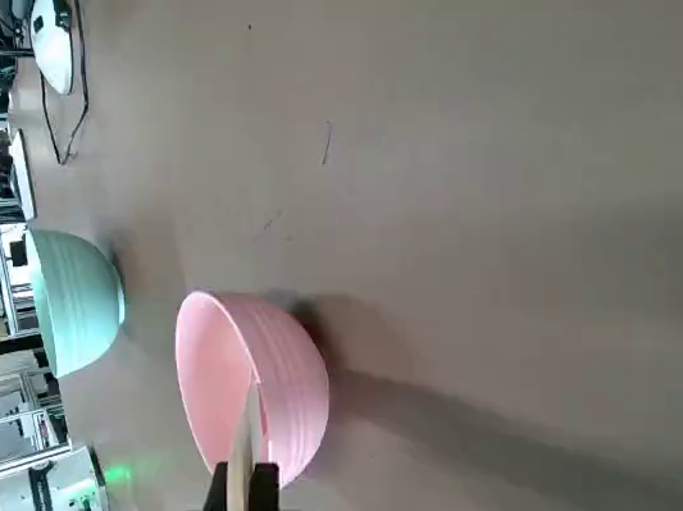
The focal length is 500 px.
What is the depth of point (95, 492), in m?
1.155
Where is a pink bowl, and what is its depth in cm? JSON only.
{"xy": [253, 352], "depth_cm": 22.6}
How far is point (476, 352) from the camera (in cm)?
18.8
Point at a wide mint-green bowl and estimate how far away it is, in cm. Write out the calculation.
Location: (76, 284)
Endpoints: (69, 235), (89, 364)
Apparent size = √((89 - 69)² + (364 - 235)²) = 131 px
Real size ≈ 16.4 cm
Distance = focal length × real size / apparent size = 500 × 16.4 / 131 = 62.6 cm
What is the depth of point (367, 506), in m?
0.266
